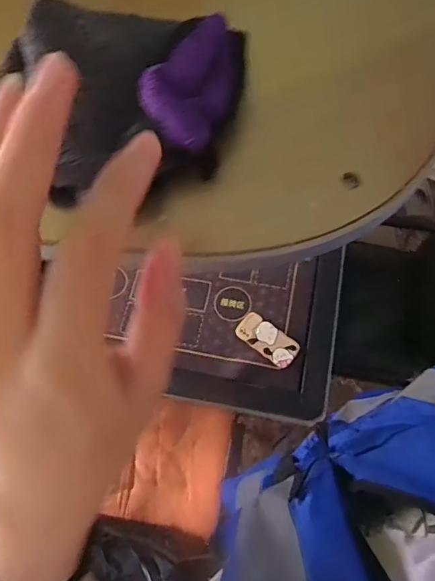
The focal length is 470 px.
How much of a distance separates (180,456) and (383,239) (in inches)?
55.71

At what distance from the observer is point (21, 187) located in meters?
0.125

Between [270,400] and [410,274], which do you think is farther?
[410,274]

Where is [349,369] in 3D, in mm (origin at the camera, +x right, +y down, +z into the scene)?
(458, 273, 1617)

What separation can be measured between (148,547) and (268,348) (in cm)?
56.7

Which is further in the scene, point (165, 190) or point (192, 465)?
point (192, 465)

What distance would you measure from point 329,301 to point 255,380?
30.3cm

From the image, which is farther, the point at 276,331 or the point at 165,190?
the point at 276,331

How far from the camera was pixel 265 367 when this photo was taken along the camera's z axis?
4.005 feet

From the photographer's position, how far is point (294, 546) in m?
0.345

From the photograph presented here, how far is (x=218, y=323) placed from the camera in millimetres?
1280

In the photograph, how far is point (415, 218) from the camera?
66.48 inches

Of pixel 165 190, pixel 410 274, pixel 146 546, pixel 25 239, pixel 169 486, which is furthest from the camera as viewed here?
pixel 410 274

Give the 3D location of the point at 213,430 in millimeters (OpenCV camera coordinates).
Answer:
(-12, 410, 1363)

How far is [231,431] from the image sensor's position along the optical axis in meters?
1.354

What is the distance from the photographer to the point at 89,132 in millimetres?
189

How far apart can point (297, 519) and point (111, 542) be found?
0.891 metres

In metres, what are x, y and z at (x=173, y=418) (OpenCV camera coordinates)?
(-0.134, 0.389, 1.421)

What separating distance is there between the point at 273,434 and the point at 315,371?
74.3 cm

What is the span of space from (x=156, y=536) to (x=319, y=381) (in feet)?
1.876

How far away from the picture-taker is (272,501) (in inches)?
16.05

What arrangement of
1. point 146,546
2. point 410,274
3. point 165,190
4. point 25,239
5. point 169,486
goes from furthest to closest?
point 410,274 > point 169,486 > point 146,546 > point 165,190 > point 25,239

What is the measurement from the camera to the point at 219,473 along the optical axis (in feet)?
4.318
